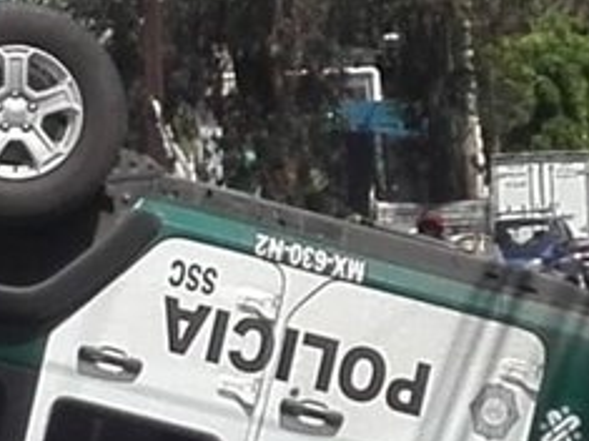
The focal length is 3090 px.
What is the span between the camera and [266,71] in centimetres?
4930

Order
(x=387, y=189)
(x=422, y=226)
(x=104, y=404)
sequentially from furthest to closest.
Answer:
(x=387, y=189) > (x=422, y=226) > (x=104, y=404)

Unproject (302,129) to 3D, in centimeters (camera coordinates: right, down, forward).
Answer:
(12, -147, 4966)

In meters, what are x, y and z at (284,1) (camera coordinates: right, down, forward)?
(-0.15, -3.37, 47.42)

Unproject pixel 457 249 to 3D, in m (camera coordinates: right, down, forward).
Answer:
(0.62, 0.11, 11.71)

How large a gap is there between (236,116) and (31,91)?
39.5 metres

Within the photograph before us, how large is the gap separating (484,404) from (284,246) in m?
0.94

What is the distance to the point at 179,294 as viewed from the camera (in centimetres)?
1105

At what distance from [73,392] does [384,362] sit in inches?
45.0

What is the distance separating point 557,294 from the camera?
11578 millimetres

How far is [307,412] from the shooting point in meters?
11.1

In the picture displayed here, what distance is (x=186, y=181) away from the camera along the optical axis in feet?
37.5

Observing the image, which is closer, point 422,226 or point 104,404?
point 104,404

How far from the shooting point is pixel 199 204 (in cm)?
1125

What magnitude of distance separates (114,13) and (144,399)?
1540 inches

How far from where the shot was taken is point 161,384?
432 inches

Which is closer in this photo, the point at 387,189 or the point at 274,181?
the point at 274,181

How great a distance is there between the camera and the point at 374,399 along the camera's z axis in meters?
11.1

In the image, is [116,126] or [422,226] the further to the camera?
[422,226]

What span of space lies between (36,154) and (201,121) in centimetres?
3974

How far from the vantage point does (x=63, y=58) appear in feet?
36.4

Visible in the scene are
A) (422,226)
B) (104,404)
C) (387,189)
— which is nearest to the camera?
(104,404)

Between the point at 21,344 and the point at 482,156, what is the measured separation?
191ft
